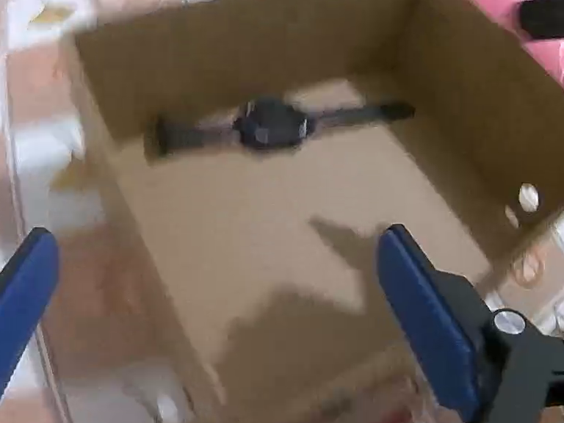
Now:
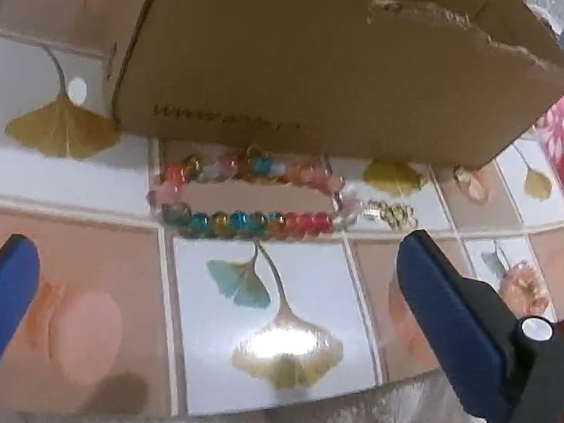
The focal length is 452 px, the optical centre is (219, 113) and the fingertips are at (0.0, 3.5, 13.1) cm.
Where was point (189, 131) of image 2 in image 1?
[272, 409]
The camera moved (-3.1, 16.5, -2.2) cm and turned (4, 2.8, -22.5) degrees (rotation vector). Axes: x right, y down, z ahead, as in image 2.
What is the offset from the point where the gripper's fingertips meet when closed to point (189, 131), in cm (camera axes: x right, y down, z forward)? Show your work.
In image 1: (272, 409)
Lens distortion: too large to triangulate
Depth by eye ~ 21.4 cm
Right of the camera = (x - centre x) * depth / focal length = (189 - 219) * 21.4 / 452 = -1.4 cm
Down from the camera = (y - centre y) * depth / focal length = (131 - 113) * 21.4 / 452 = 0.9 cm
From the fingertips = (right, down, depth) - fingertips = (-1.4, 0.9, 21.4) - (0.0, 3.5, 13.1) = (-1.4, -2.6, 8.3) cm
Between the fingers? no
